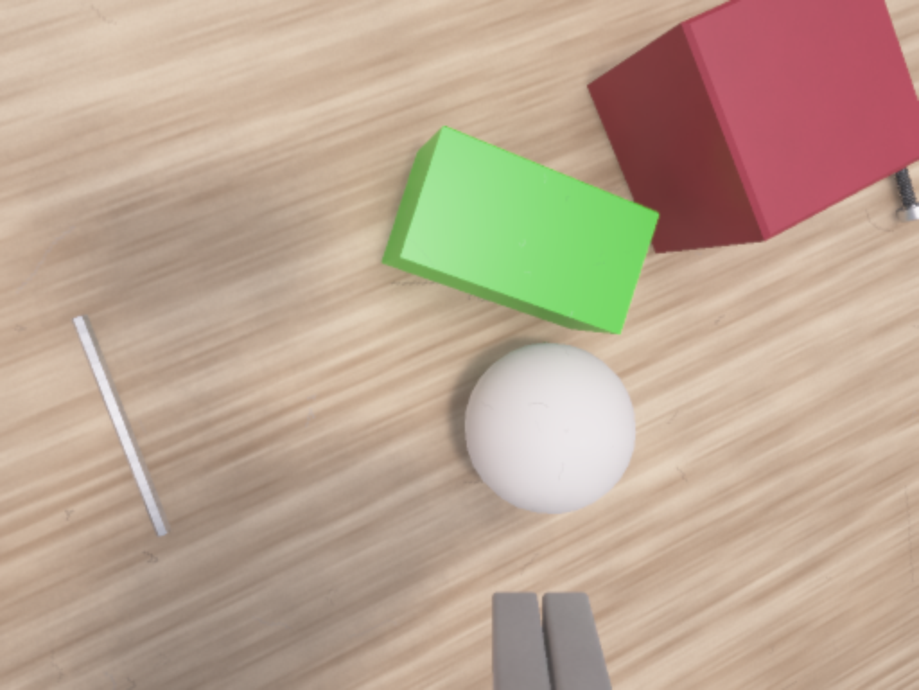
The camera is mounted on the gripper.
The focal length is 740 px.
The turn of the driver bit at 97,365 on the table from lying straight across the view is 72 deg.
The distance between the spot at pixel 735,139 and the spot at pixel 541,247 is 5.4 centimetres.
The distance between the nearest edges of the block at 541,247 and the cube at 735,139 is 1.2 centimetres.
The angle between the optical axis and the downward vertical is 15 deg.
